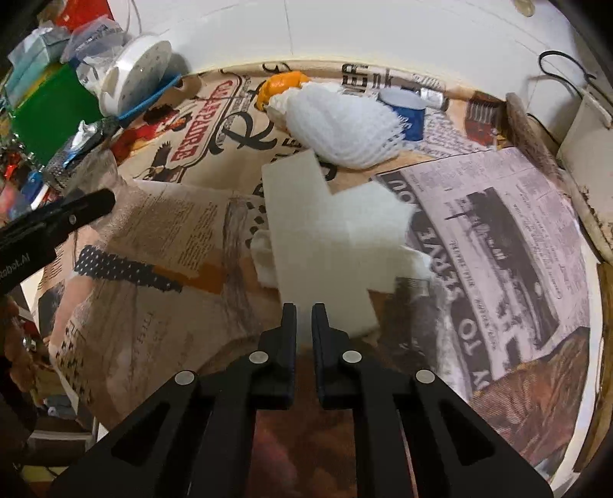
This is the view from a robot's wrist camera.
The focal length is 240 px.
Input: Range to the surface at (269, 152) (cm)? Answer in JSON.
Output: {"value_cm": 24.1}
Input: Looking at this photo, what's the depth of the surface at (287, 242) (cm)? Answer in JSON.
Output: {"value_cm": 15.7}
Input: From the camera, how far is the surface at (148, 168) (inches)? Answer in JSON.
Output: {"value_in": 10.6}
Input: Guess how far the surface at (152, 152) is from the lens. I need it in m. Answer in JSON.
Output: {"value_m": 0.288}
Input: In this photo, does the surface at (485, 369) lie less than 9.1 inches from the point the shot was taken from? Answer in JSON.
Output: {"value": true}
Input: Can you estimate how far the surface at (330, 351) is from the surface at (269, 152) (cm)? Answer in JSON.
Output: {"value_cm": 22.0}
